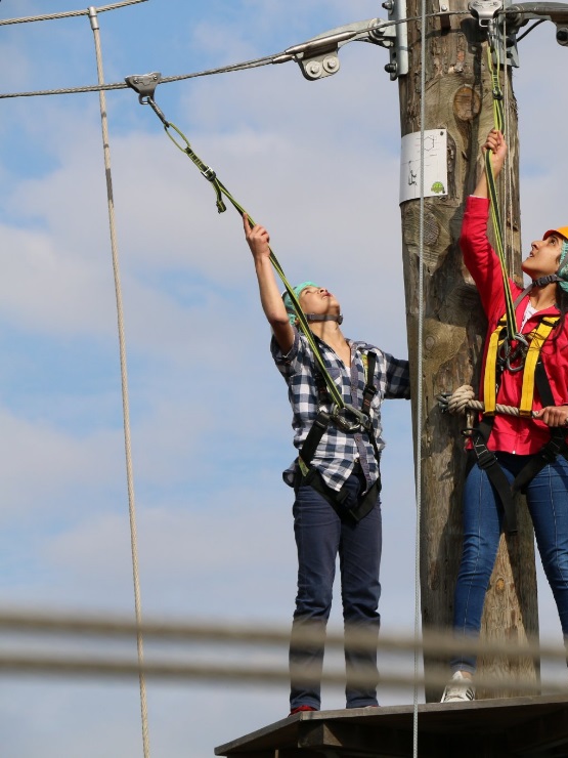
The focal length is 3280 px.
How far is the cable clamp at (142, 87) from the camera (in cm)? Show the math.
Endpoints: (124, 81), (160, 81)
True span ≈ 14.4 cm
Span in the image = 160 - 124 = 36 px
Depth = focal length × true span / span in the image = 3280 × 14.4 / 36 = 1312.0 cm
